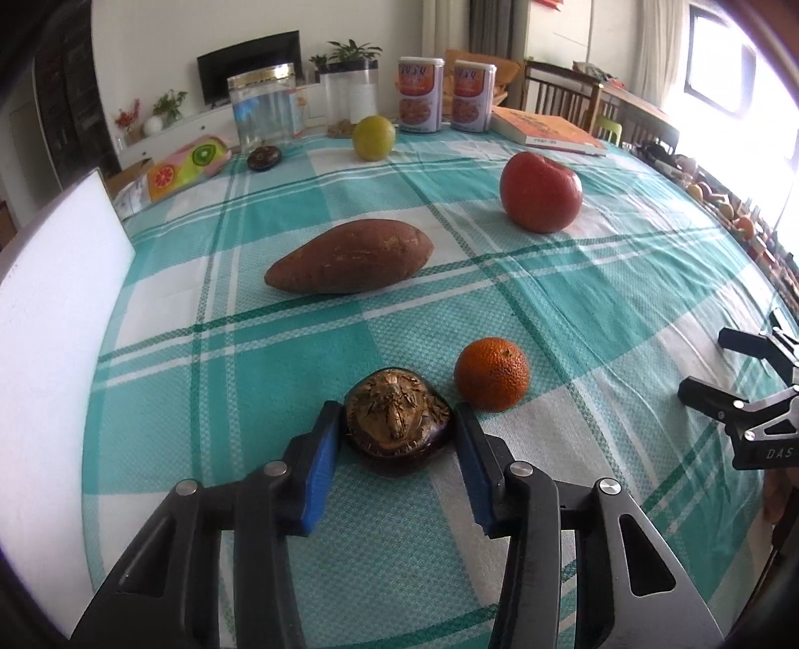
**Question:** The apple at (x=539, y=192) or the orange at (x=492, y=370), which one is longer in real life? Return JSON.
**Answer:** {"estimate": "apple"}

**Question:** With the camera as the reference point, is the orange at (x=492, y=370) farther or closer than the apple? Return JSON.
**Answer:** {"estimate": "closer"}

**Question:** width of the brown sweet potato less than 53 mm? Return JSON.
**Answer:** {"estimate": true}

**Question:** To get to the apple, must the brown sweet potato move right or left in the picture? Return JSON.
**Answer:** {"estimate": "right"}

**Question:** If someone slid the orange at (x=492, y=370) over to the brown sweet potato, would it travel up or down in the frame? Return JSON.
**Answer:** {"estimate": "up"}

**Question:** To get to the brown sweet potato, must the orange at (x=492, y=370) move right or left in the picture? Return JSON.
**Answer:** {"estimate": "left"}

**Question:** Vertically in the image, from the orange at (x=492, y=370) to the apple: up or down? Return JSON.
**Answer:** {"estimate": "up"}

